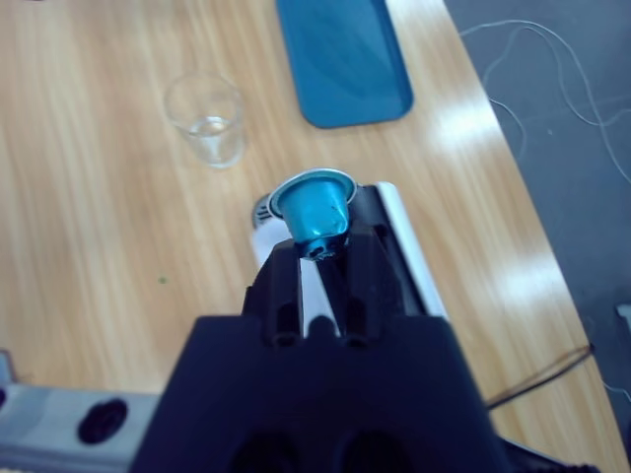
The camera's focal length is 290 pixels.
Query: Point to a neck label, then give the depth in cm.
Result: I don't see a neck label.
